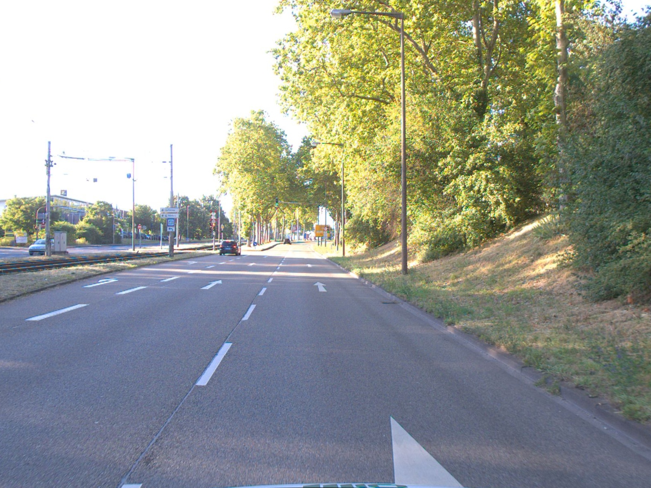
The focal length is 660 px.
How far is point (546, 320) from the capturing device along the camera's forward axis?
11.4 m

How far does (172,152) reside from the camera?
49.0 metres

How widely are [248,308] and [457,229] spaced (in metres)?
13.8

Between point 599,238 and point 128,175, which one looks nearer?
point 599,238

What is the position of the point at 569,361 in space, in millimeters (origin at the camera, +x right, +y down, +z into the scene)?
(2905, 1336, 7869)

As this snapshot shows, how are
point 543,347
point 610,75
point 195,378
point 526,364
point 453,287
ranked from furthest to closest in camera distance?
point 453,287 → point 610,75 → point 543,347 → point 526,364 → point 195,378

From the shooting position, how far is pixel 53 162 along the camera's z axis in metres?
48.8

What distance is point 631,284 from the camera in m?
10.7

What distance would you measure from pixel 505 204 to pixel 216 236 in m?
51.8

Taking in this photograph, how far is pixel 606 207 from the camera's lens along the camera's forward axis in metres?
12.2

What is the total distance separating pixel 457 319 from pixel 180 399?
702cm

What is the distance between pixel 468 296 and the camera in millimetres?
16423

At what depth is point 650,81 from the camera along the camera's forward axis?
11.7m

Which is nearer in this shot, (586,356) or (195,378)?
(195,378)

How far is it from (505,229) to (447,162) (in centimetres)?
374

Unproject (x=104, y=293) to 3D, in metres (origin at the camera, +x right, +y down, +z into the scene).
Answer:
(-6.43, 1.38, 19.08)

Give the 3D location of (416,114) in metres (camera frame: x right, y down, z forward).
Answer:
(4.13, -5.62, 29.94)

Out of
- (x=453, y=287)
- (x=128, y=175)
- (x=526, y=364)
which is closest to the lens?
(x=526, y=364)

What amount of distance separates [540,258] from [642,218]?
877cm

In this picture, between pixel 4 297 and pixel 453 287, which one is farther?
pixel 453 287

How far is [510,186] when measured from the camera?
26637mm

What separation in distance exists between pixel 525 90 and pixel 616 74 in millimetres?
19454

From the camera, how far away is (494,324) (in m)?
11.4
